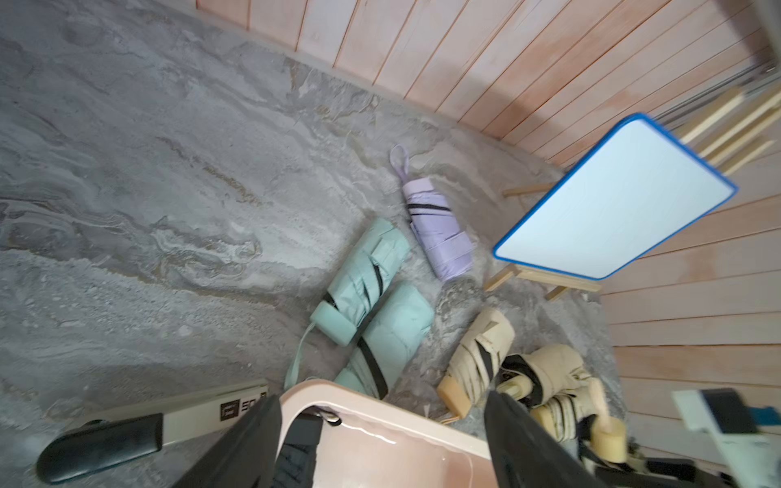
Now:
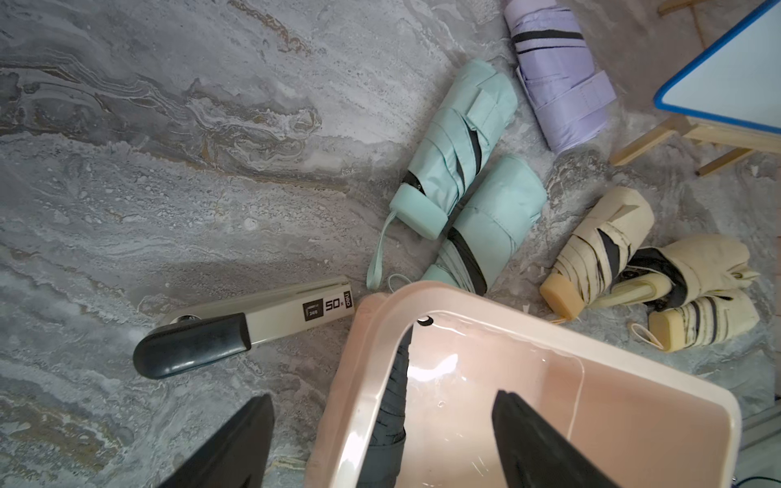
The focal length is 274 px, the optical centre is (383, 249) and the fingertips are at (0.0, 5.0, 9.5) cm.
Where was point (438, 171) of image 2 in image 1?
[349, 293]
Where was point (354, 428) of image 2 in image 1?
out of view
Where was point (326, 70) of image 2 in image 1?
[271, 216]
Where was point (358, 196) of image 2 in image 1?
[286, 308]
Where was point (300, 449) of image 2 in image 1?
out of view
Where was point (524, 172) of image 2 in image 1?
[414, 295]
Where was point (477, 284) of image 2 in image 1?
[380, 386]
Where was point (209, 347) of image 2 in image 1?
[120, 447]
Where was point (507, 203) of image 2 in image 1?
[402, 319]
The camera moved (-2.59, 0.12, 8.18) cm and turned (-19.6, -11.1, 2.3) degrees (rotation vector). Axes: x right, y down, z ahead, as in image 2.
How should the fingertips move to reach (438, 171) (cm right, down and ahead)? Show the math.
Same point in image 1: (349, 293)
Lens distortion: small
With the camera's turn undone = (349, 293) rotated by (19.6, 11.1, -2.3) degrees = (403, 198)
Disparity in x = 403 - 438 = -35 px
Pixels from centre = 403 - 383 = 20 px
Depth = (focal length · move right - pixels from centre · move ahead) / disparity = (274 · (-2.59) - 20 · 8.18) / (-35) = (-709.66 - 163.6) / (-35) = -873.26 / (-35) = 25.0 cm
Right of the camera ≈ 5.0 cm
Down from the camera ≈ -6.7 cm
Offset = (right, down, depth) - fingertips = (5.0, -6.7, 25.0) - (0.0, 5.0, 9.5) = (5.0, -11.7, 15.5) cm
Between the fingers? no
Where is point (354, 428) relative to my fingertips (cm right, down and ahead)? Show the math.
Same point in image 1: out of view, so can't triangulate
Depth ≈ 11.6 cm
Right of the camera ≈ -1.2 cm
Down from the camera ≈ 7.1 cm
Offset = (right, down, depth) - fingertips = (-1.2, 7.1, 11.6) - (0.0, 5.0, 9.5) = (-1.2, 2.1, 2.1) cm
Between the fingers? no
